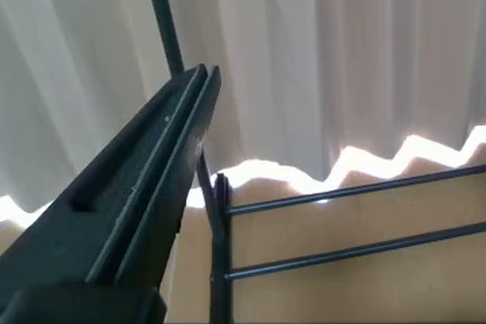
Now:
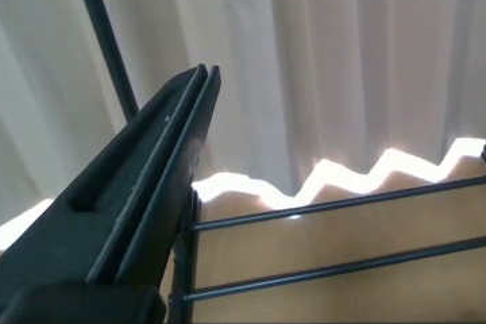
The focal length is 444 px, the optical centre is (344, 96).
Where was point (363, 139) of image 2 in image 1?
[389, 127]
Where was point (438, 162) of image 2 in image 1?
[458, 149]
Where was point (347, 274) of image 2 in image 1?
[378, 254]
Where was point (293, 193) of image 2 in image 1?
[323, 178]
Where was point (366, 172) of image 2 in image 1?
[390, 158]
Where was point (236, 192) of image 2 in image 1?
[265, 178]
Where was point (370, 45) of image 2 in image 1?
[399, 34]
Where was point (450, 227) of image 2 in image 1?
[474, 210]
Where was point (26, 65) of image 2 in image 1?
[73, 51]
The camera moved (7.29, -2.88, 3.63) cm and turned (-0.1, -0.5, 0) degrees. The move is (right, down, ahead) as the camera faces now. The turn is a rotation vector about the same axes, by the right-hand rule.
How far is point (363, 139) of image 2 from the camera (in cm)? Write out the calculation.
Same point in image 1: (389, 127)
Lens distortion: small
Without the rotation = (389, 127) rotated by (0.1, 0.5, 0) degrees = (393, 126)
Shift in x = 393 - 363 = 30 px
Pixels from centre = 393 - 344 = 49 px
Depth = (focal length * move right - pixels from centre * move ahead) / shift = (444 * 7.29 - 49 * 3.63) / 30 = (3236.76 - 177.87) / 30 = 3058.89 / 30 = 102.0 cm
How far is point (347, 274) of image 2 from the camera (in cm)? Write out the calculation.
Same point in image 1: (378, 254)
Lens distortion: small
Without the rotation = (378, 254) rotated by (0.1, 0.5, 0) degrees = (382, 253)
Shift in x = 382 - 347 = 35 px
Pixels from centre = 382 - 344 = 38 px
Depth = (focal length * move right - pixels from centre * move ahead) / shift = (444 * 7.29 - 38 * 3.63) / 35 = (3236.76 - 137.94) / 35 = 3098.82 / 35 = 88.5 cm
